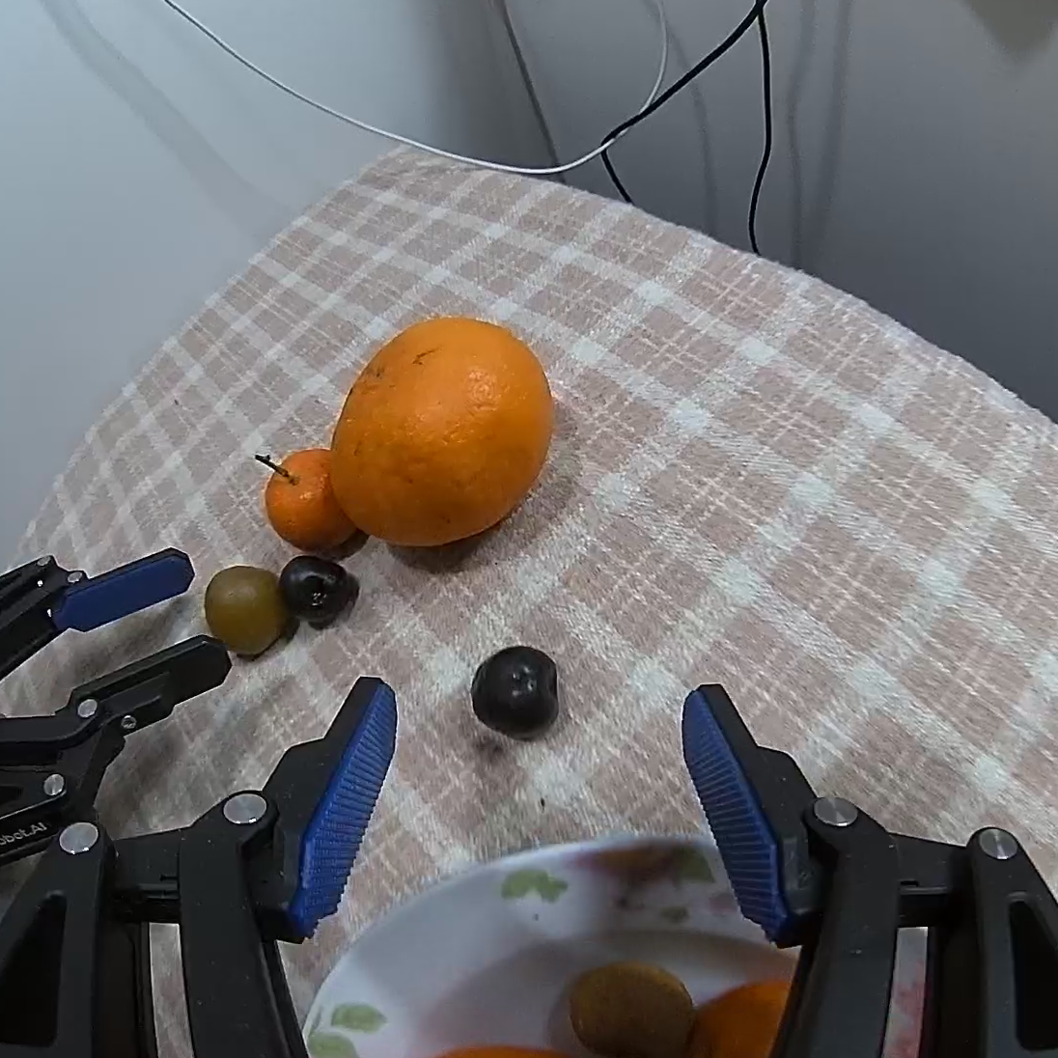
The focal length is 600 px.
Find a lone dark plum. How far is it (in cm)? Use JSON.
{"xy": [516, 691], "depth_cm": 15.3}
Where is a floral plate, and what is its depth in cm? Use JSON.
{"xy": [432, 945], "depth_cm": 12.1}
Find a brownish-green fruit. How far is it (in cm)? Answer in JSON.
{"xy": [631, 1008], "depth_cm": 10.3}
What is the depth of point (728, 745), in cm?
9.2
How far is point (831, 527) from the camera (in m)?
0.165
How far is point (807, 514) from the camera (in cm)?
16.9
